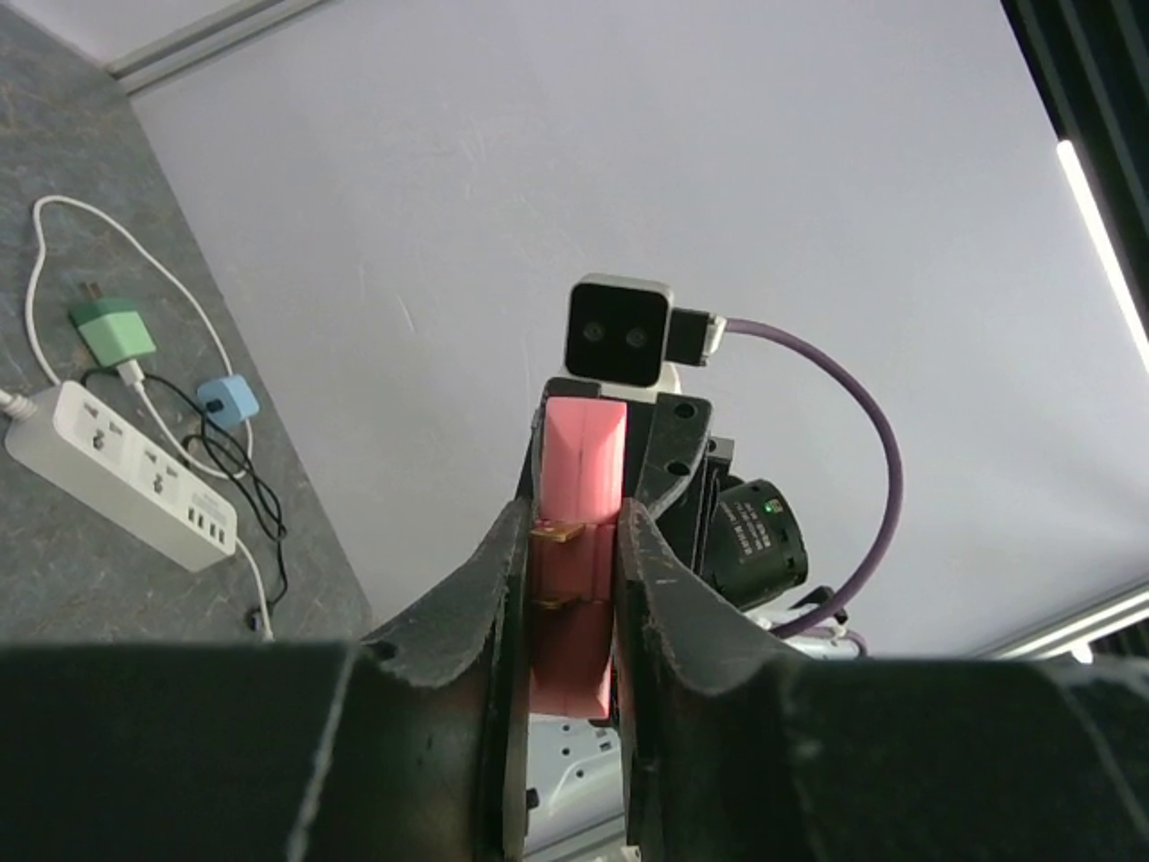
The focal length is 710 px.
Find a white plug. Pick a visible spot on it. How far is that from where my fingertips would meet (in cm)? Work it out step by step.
Where the fingertips would meet: pixel (576, 521), depth ~ 14.9 cm
White plug: pixel (74, 440), depth ~ 40.5 cm
Ahead = object depth - fingertip depth = 40.5 - 14.9 = 25.6 cm
Right of the fingertips ~ -29.5 cm
Down from the fingertips ~ -1.4 cm
Distance = sqrt(ahead**2 + right**2 + down**2) = sqrt(25.6**2 + (-29.5)**2 + (-1.4)**2) = 39.1 cm
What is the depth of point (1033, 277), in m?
0.81
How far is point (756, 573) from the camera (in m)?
0.32
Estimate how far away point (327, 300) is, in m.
0.80
